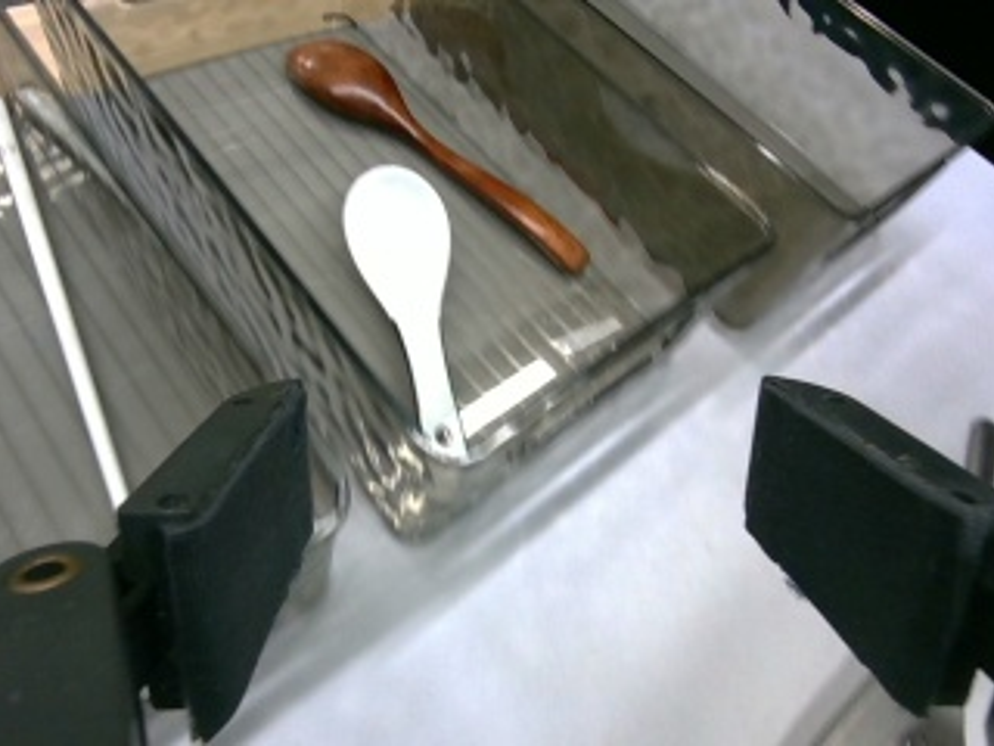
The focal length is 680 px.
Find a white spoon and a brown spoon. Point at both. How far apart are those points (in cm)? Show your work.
White spoon: at (392, 216), depth: about 26.8 cm
Brown spoon: at (333, 69), depth: about 31.6 cm
Difference across the image: about 8.7 cm
Depth difference = 31.6 - 26.8 = 4.8 cm
Total distance = sqrt(difference across the image^2 + depth difference^2) = sqrt(8.7^2 + 4.8^2) = 9.9 cm
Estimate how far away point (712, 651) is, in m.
0.23
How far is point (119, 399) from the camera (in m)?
0.23
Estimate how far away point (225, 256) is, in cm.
21.1
